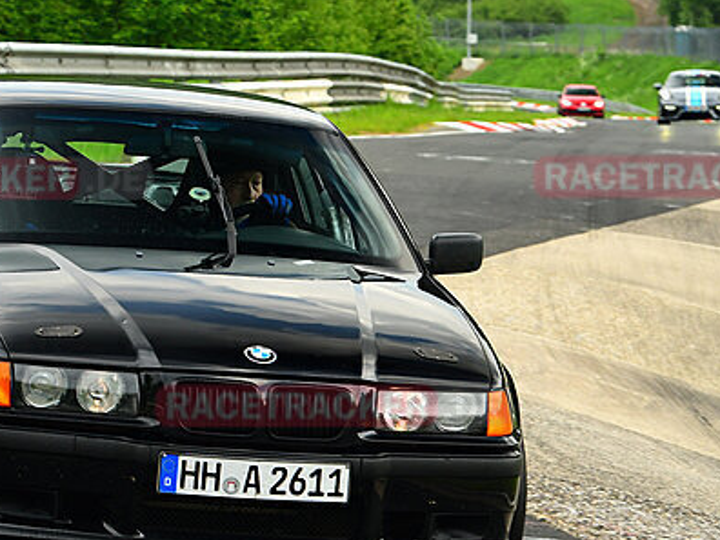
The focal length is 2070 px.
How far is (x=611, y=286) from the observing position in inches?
606

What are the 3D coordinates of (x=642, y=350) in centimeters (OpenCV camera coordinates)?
(184, 52, 1355)

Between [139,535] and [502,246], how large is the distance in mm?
11209

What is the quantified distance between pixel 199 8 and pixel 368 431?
162 feet

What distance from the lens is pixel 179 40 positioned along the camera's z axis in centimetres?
5436

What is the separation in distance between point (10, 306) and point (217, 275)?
769 millimetres

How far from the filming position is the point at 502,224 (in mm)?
18261

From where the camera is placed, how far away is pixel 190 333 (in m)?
5.81

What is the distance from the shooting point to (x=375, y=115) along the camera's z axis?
116 ft

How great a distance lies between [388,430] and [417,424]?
0.10 m

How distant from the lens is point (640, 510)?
8.39 metres

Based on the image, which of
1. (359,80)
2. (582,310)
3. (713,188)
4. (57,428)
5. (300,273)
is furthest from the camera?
(359,80)

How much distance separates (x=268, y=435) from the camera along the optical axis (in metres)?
5.67

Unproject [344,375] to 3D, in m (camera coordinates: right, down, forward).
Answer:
(-0.04, 0.29, 5.77)

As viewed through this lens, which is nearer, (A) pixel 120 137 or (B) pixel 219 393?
(B) pixel 219 393

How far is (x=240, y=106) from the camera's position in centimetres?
749

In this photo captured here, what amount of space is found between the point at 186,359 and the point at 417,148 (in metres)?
22.6

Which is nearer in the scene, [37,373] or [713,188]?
[37,373]

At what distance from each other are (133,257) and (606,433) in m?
4.40

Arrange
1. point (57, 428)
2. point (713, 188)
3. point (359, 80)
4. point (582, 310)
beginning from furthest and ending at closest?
point (359, 80), point (713, 188), point (582, 310), point (57, 428)

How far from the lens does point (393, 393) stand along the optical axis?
19.1 ft

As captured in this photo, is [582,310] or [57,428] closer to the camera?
[57,428]

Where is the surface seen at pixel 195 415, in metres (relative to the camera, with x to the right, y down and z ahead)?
(-0.45, 0.40, 5.66)
